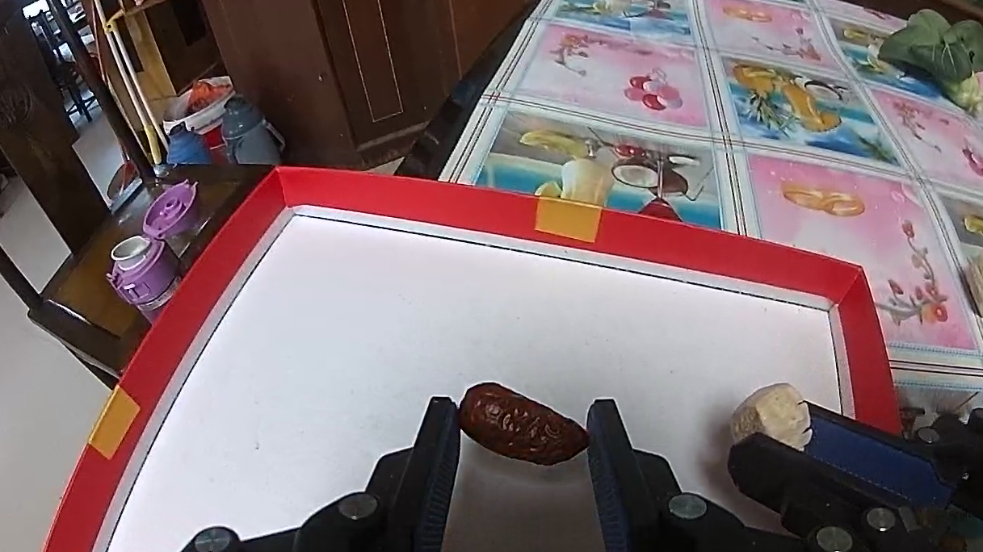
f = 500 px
**To decrease the gap between the purple cup and the wrinkled red date by moving only the purple cup, do I sweep it right or left in the image?**
right

**In a camera frame with z pointing forward, is the z-offset from the wrinkled red date to the purple cup positive or negative?**
positive

**If you ran np.fliplr on the photo, which side would the purple cup appear on, left or right?**
right

**Measuring in pixels up from the bottom edge of the photo, is the purple cup at a lesser height than the wrinkled red date?**
no

